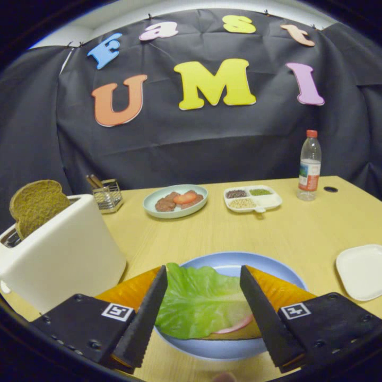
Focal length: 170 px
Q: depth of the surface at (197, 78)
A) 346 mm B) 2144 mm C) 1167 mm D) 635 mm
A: D) 635 mm
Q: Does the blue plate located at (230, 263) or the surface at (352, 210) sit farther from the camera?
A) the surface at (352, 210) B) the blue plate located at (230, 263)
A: A) the surface at (352, 210)
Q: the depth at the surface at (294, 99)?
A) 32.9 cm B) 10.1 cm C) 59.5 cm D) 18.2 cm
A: C) 59.5 cm
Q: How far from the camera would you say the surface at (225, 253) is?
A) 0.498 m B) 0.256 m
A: B) 0.256 m
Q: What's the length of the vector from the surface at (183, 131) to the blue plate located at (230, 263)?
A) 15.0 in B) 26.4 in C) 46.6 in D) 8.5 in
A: B) 26.4 in
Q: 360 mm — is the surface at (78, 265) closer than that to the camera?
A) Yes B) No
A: A) Yes
